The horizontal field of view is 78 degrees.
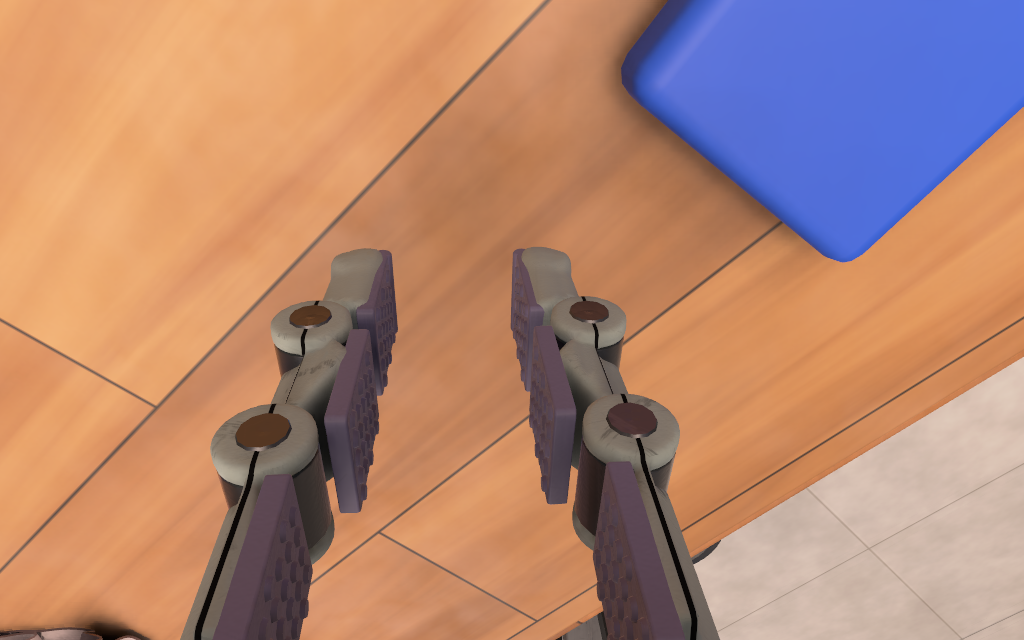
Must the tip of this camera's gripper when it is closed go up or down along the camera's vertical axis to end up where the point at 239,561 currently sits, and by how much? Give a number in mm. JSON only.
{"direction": "down", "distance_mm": 27}

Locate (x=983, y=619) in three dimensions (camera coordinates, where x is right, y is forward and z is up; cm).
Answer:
(129.6, 173.2, -82.3)

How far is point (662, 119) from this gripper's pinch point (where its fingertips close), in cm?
8.8

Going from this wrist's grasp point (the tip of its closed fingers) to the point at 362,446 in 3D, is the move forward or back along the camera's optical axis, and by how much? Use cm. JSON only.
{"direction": "back", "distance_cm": 3.0}

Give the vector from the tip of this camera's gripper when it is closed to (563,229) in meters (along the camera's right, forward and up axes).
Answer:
(0.031, 0.078, 0.033)

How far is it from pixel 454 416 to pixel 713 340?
108 millimetres

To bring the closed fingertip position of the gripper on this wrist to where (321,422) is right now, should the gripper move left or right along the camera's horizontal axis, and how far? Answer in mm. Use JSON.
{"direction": "left", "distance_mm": 20}

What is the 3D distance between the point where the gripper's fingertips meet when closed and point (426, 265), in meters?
0.09

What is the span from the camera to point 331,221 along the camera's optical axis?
209mm

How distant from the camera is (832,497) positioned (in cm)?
140.5

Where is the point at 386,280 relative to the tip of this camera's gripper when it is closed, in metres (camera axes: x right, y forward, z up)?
(-0.015, 0.002, 0.011)

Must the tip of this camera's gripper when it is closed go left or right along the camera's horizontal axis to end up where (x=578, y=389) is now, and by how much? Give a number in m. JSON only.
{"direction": "right", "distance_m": 0.025}

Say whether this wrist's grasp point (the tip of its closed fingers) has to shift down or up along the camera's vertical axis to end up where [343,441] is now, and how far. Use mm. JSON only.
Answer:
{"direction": "down", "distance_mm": 17}

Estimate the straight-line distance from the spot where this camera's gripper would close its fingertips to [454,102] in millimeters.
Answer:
86

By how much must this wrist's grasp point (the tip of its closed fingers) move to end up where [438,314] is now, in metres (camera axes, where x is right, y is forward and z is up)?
(-0.014, 0.092, 0.004)

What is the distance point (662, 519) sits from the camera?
0.271ft

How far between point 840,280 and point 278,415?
215 millimetres

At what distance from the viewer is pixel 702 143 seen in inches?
7.01

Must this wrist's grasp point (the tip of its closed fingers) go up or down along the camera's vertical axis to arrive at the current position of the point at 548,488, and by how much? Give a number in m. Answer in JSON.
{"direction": "down", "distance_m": 0.027}

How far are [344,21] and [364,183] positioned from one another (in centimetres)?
4.7
